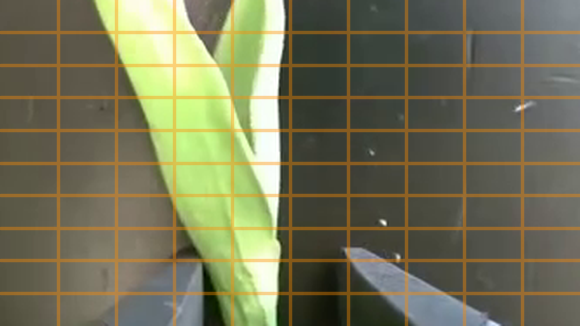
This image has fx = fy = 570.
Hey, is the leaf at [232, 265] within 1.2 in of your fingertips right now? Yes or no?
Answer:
Yes.
